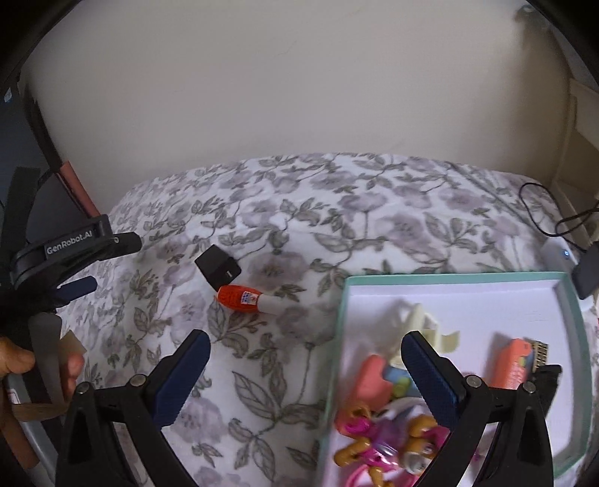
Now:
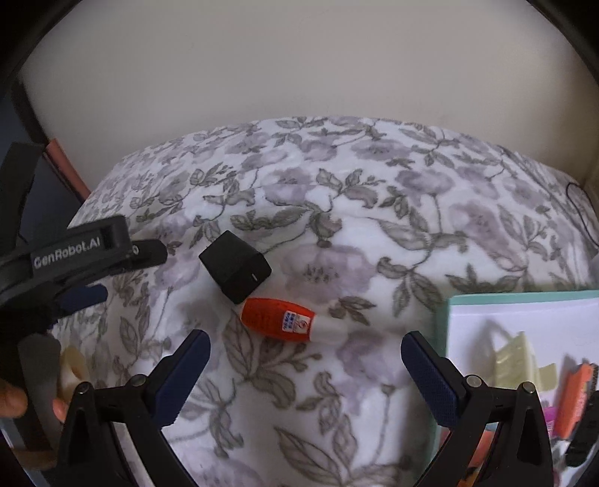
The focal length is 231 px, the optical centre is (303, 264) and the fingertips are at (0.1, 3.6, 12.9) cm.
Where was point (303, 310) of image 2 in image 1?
[255, 290]
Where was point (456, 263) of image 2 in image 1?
[373, 259]
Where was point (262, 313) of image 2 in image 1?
[230, 294]
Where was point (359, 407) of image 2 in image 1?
[288, 356]
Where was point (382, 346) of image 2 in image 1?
[307, 316]
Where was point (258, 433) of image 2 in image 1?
[222, 376]
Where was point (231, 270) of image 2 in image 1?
[213, 268]
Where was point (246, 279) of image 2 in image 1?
[223, 274]
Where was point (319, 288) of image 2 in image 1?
[270, 280]
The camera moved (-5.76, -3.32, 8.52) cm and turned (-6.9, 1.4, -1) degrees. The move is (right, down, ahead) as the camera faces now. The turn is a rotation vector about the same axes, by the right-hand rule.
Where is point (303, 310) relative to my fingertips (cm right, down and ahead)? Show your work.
Same point in image 1: (255, 290)
Lens distortion: small
With the camera's turn undone = (255, 290) rotated by (6.9, -1.4, 1) degrees = (249, 261)
Parallax in x = 249 − 303 = -54 px
Pixels from centre = 249 − 303 = -54 px
Depth = (focal length × move right − pixels from centre × move ahead) / parallax = (231 × (-5.76) − (-54) × 8.52) / (-54) = (-1330.56 − (-460.08)) / (-54) = -870.48 / (-54) = 16.1 cm
Right of the camera = (x − centre x) × depth / focal length = (303 − 303) × 16.1 / 231 = 0.0 cm
Down from the camera = (y − centre y) × depth / focal length = (310 − 264) × 16.1 / 231 = 3.2 cm
From the fingertips = (right, down, depth) − fingertips = (0.0, 3.2, 16.1) − (0.1, 3.6, 12.9) = (-0.1, -0.4, 3.2) cm
If I closed now, would that point be between the fingertips? no
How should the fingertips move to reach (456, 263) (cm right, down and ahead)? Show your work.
Same point in image 1: (373, 259)
Lens distortion: too large to triangulate
Depth ≈ 16.6 cm
Right of the camera ≈ 13.1 cm
Down from the camera ≈ -0.1 cm
From the fingertips = (right, down, depth) − fingertips = (13.1, -0.1, 16.6) − (0.1, 3.6, 12.9) = (13.0, -3.7, 3.7) cm
If I closed now, would that point be between the fingertips? no
